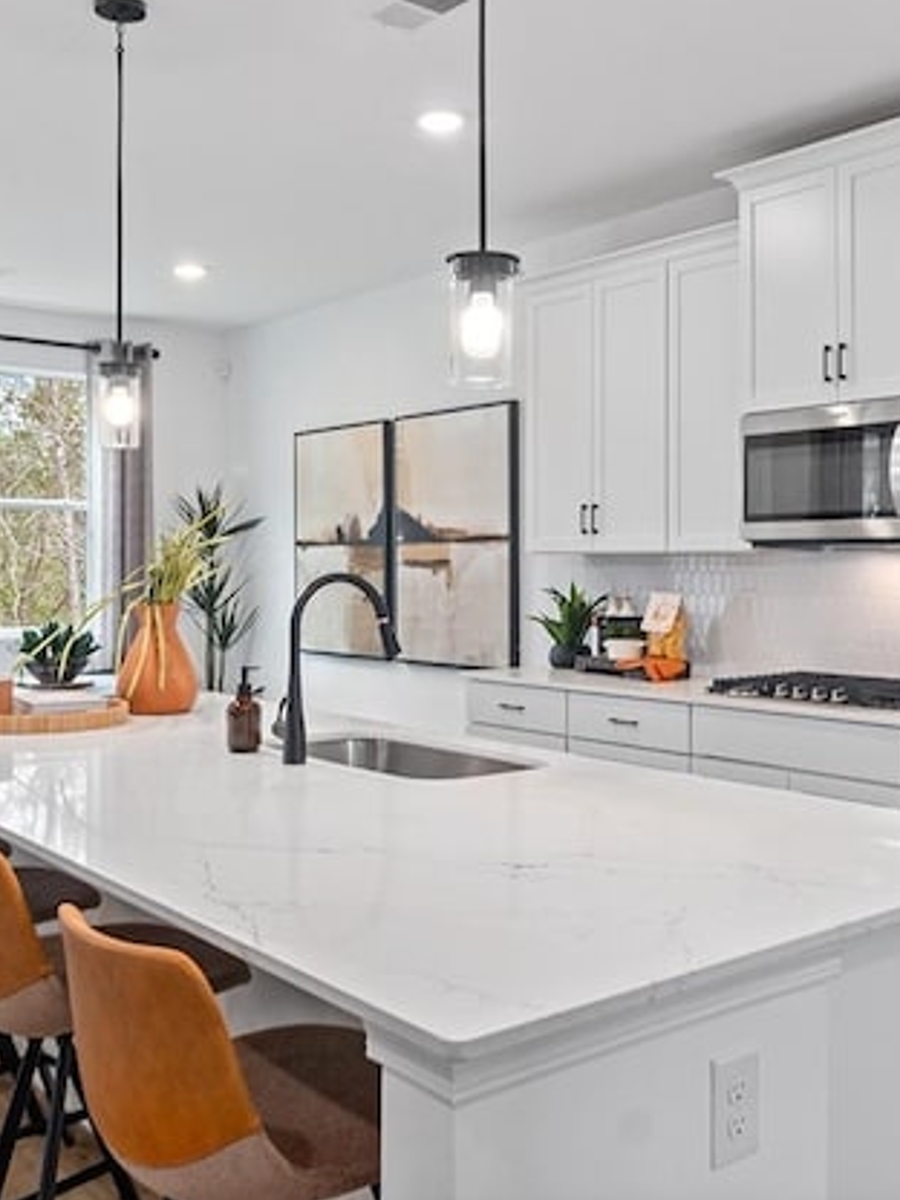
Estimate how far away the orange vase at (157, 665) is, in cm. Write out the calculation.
Edge pixels: (157, 602), (157, 715)
Physical size ≈ 30.2 cm
Size in the image = 715 - 602 = 113 px
Focal length ≈ 1340 px
Depth = focal length · physical size / size in the image = 1340 · 30.2 / 113 = 358.1 cm
